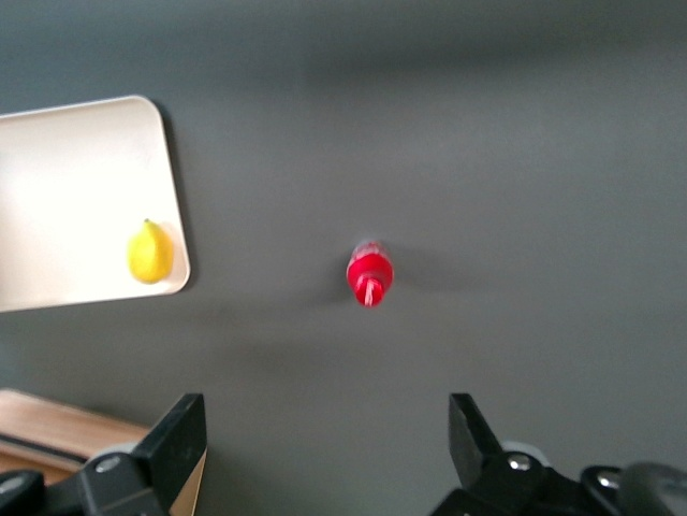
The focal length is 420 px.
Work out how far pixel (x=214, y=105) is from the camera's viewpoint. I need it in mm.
The depth is 541 mm.
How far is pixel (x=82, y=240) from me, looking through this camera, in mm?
586 mm or so.
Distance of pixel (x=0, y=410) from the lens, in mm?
It's about 596 mm away.
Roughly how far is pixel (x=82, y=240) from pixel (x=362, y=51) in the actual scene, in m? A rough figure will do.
My estimate is 0.47 m.
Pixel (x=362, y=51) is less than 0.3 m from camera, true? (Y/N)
N
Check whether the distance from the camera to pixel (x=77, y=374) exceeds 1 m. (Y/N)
N
